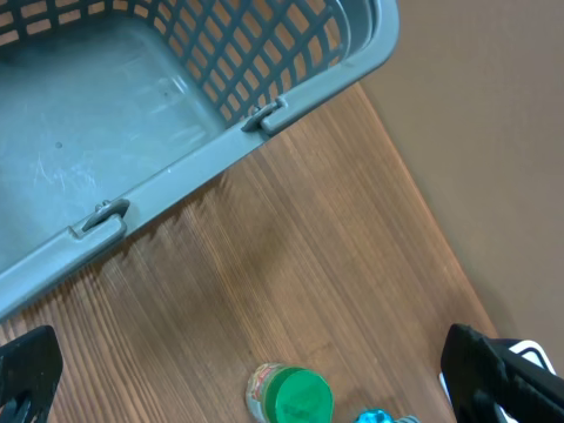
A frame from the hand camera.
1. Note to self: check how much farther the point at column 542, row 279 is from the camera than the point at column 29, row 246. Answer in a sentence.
Along the optical axis, the point at column 542, row 279 is offset behind the point at column 29, row 246 by 0.22 metres.
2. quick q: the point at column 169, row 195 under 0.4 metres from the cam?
Yep
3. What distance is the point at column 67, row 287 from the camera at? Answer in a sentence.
In camera coordinates, the point at column 67, row 287 has a depth of 0.38 metres.
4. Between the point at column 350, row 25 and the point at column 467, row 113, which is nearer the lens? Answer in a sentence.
Looking at the point at column 467, row 113 and the point at column 350, row 25, what sits nearer the lens is the point at column 350, row 25.
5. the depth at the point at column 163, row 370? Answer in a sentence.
The depth of the point at column 163, row 370 is 0.40 metres.
